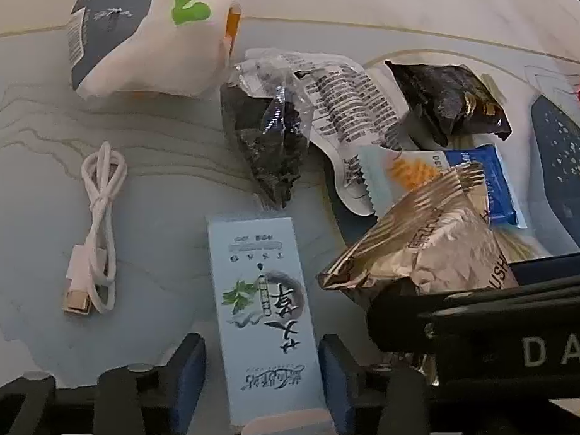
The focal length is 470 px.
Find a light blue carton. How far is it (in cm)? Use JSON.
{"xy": [264, 318], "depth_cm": 14.8}
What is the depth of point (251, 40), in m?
0.264
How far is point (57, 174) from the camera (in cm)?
19.6
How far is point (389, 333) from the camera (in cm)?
14.8
